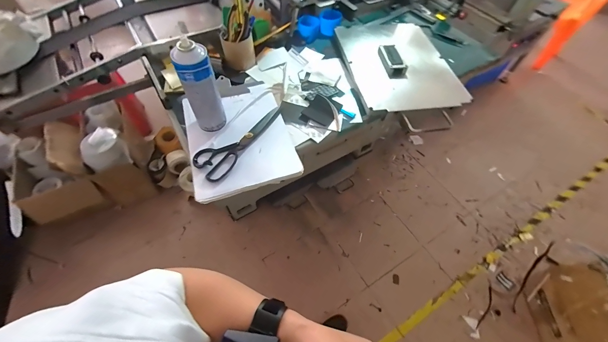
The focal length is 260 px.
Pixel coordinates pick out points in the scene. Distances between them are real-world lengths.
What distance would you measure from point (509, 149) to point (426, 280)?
1.213 m

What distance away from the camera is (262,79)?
2.346 ft

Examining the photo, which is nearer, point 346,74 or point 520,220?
point 346,74

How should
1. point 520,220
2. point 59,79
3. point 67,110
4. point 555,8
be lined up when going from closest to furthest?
point 59,79 → point 67,110 → point 520,220 → point 555,8

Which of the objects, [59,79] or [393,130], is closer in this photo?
[59,79]

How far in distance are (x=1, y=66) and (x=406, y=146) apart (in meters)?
1.855

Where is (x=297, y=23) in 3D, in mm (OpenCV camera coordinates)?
(-19, -448, 796)

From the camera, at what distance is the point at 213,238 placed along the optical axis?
1.448m

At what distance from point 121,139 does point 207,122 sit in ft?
3.228

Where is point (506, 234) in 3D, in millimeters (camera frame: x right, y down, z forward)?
(1136, 353, 1466)

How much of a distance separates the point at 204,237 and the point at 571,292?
171.9 cm

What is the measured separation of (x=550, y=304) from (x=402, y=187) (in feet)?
2.744

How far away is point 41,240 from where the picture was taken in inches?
54.07

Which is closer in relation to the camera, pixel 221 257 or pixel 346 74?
pixel 346 74

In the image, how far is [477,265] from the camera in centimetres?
139.7

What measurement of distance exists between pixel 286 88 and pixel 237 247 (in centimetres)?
102.9

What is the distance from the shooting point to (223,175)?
1.759 ft

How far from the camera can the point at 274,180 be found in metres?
0.543

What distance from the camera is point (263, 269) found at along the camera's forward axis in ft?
4.544

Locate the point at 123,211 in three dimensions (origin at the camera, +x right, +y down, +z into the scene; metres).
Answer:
(-1.073, 0.240, 1.559)

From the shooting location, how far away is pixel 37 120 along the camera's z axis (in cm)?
71.6

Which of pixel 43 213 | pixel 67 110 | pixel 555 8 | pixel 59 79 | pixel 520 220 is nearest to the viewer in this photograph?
pixel 59 79

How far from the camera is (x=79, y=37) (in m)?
0.735
